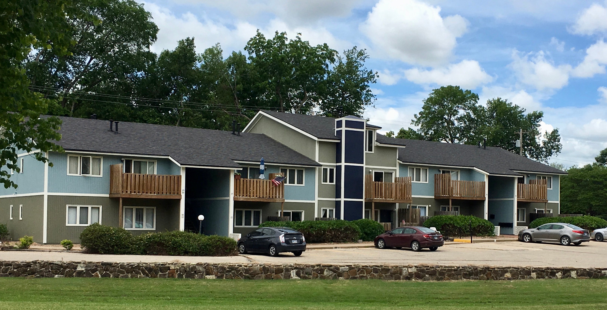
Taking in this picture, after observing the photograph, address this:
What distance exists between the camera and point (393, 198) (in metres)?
45.9

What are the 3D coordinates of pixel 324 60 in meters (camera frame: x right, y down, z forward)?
(2.20, -10.18, 72.06)

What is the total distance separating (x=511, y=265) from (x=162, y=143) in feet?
74.8

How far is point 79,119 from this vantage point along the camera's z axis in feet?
134

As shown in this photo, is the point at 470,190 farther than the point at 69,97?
No

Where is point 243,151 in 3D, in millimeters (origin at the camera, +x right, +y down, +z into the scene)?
(-3841, -203, 43000)

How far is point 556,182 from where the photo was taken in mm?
56688

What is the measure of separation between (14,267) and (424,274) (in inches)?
541

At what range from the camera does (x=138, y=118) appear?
60000 millimetres

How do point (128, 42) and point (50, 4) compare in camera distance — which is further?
point (128, 42)

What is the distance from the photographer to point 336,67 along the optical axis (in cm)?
7650

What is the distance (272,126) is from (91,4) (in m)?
37.0

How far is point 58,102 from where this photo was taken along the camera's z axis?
1708 centimetres

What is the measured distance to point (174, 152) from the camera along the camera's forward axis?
3903 centimetres

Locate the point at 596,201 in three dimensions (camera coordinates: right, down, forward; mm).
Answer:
(33671, 5362, 77312)

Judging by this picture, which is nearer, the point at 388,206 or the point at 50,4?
the point at 50,4

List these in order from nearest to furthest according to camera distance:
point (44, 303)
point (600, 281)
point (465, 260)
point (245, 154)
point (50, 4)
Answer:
point (50, 4)
point (44, 303)
point (600, 281)
point (465, 260)
point (245, 154)

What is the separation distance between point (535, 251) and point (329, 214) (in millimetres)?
14449

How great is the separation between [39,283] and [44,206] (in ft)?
50.1

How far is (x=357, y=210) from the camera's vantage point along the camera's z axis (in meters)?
45.1

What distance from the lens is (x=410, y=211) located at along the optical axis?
4656cm

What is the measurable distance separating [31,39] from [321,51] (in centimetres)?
6242

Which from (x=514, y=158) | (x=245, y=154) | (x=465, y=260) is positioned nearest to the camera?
(x=465, y=260)
